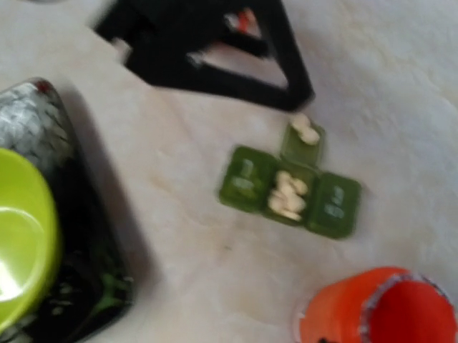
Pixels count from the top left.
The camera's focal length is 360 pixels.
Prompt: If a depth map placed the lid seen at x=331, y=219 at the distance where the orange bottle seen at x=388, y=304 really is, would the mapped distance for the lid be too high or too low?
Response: Too low.

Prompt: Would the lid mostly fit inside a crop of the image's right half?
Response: Yes.

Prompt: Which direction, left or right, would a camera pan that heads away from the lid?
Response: Left.

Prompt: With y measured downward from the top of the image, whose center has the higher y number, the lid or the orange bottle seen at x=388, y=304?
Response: The orange bottle.

